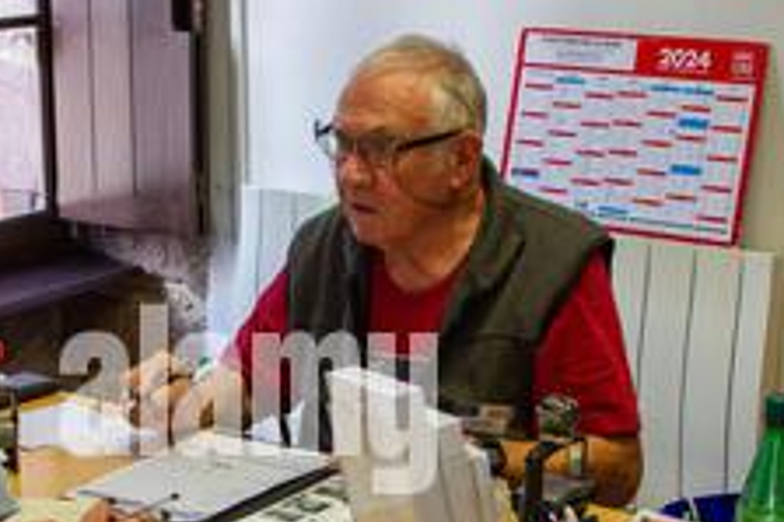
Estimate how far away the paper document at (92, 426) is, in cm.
261.3
